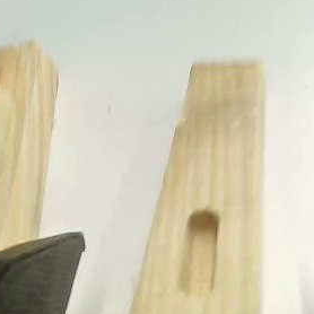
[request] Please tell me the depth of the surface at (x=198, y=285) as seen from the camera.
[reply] I'd say 10 centimeters.
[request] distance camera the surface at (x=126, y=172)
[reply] 17 centimeters.
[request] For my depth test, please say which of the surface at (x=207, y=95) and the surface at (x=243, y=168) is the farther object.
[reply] The surface at (x=207, y=95) is deeper.
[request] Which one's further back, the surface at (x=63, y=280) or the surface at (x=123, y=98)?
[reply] The surface at (x=123, y=98).
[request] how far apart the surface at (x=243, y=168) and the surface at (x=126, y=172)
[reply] Best guess: 7 centimeters.
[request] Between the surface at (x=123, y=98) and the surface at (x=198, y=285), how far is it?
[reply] 13 centimeters
